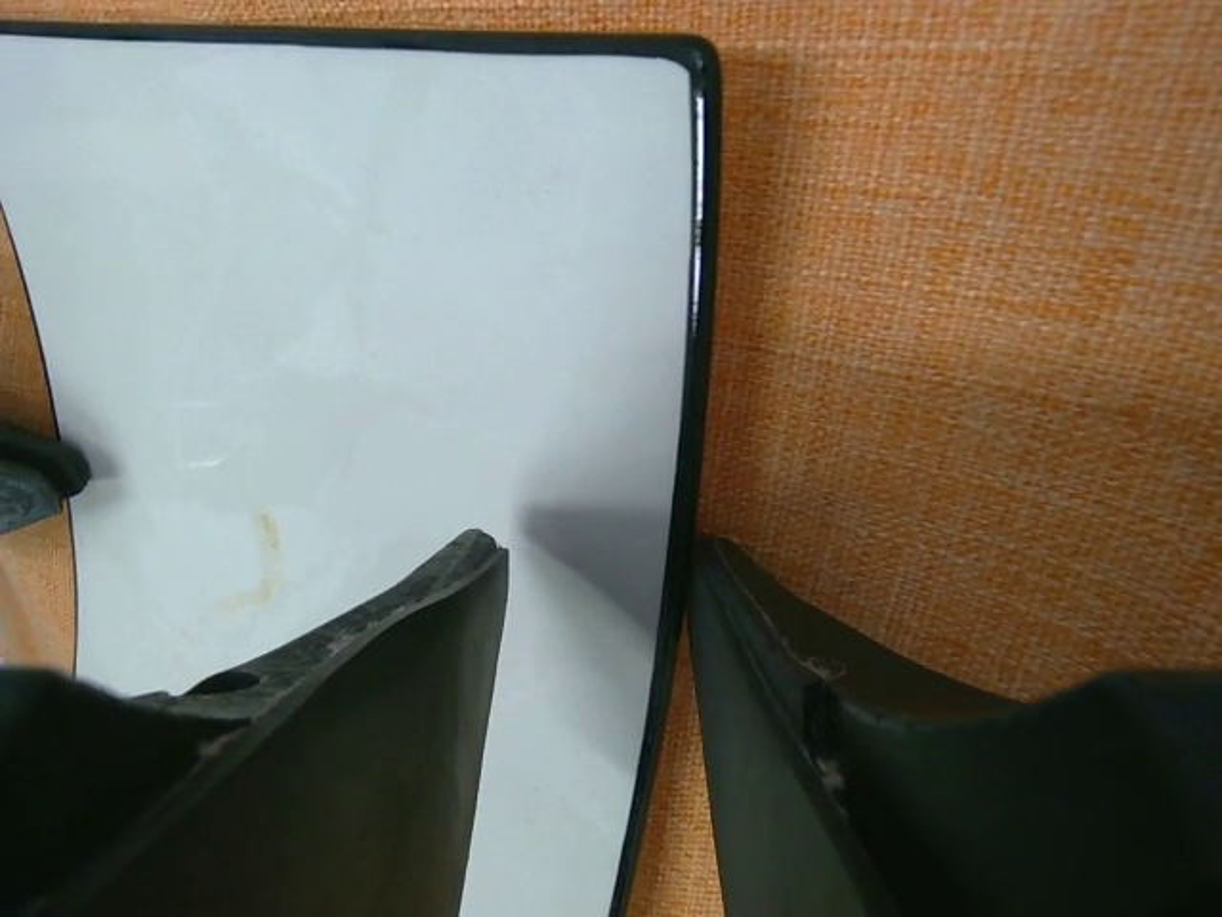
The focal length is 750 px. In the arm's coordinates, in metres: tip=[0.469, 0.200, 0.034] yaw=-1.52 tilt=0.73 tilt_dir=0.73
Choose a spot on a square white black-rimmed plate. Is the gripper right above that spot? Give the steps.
Square white black-rimmed plate: pixel (371, 287)
Where the gripper would land: (614, 530)
Error right in the image ~ -0.063 m
Error up in the image ~ 0.046 m
Image right, in the arm's axes = (cos(yaw), sin(yaw)) = (cos(-1.52), sin(-1.52)) = (0.051, -0.999)
Image up, in the arm's axes = (-sin(yaw), cos(yaw)) = (0.999, 0.051)
Move = error right * image right + error up * image up = -0.063 * (0.051, -0.999) + 0.046 * (0.999, 0.051) = (0.043, 0.065) m
Target = tip + move = (0.469, 0.200) + (0.043, 0.065) = (0.512, 0.265) m
Distance to move = sqrt(0.043**2 + 0.065**2) = 0.078 m
Lined up (within 0.02 m)? 0.078 >= 0.02, so no
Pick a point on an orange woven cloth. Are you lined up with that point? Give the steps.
Orange woven cloth: pixel (965, 421)
Where the gripper would land: (614, 530)
Error right in the image ~ 0.063 m
Error up in the image ~ 0.033 m
Image right, in the arm's axes = (cos(yaw), sin(yaw)) = (cos(-1.52), sin(-1.52)) = (0.051, -0.999)
Image up, in the arm's axes = (-sin(yaw), cos(yaw)) = (0.999, 0.051)
Move = error right * image right + error up * image up = 0.063 * (0.051, -0.999) + 0.033 * (0.999, 0.051) = (0.036, -0.061) m
Target = tip + move = (0.469, 0.200) + (0.036, -0.061) = (0.505, 0.139) m
Distance to move = sqrt(0.036**2 + (-0.061)**2) = 0.071 m
Lined up (within 0.02 m)? 0.071 >= 0.02, so no
